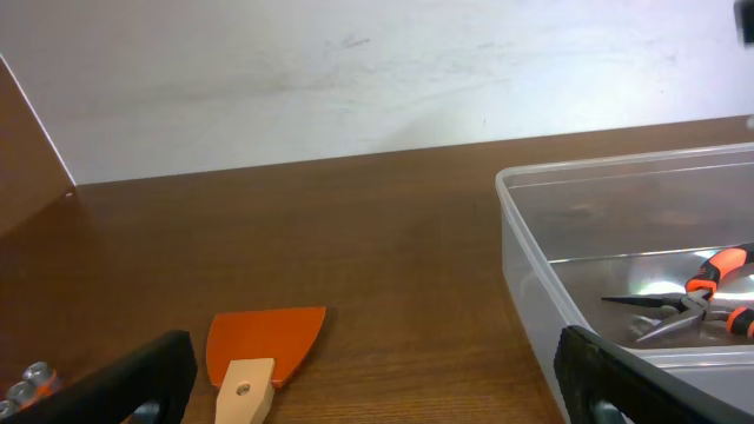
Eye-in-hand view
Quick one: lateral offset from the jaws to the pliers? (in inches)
right 9.1
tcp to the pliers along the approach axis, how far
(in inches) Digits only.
5.9
